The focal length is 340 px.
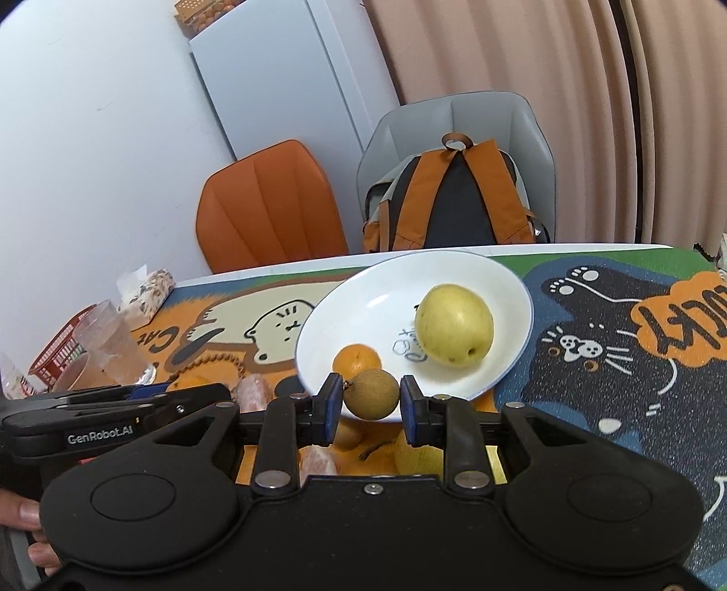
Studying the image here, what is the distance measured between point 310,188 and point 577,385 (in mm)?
939

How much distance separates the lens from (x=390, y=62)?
3.818 feet

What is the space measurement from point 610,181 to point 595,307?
1288mm

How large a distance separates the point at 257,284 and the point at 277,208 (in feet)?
1.98

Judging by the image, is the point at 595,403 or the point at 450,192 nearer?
the point at 595,403

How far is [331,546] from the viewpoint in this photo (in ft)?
0.14

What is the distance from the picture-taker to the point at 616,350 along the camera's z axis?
23.1cm

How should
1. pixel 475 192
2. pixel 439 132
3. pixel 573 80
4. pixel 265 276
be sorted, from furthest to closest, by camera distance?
pixel 573 80
pixel 439 132
pixel 475 192
pixel 265 276

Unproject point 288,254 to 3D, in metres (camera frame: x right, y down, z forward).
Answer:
(-0.291, -0.155, 1.136)

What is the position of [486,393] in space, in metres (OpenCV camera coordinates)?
(0.089, 0.074, 0.249)

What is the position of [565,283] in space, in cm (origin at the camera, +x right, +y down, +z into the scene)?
(20.2, -1.6, 31.7)

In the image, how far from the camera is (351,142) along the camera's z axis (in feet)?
3.26

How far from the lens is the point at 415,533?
0.04m

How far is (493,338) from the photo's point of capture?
263mm

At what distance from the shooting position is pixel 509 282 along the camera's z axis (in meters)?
0.29

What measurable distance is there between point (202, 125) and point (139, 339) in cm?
88.1

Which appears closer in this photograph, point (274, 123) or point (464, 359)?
point (464, 359)

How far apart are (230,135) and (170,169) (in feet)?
0.91

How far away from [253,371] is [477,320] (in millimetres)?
252

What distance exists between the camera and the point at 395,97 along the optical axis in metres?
1.24

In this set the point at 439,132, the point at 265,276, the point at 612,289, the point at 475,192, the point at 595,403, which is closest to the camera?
the point at 595,403

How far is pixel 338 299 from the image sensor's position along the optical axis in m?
0.36

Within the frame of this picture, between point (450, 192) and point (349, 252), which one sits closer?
point (450, 192)
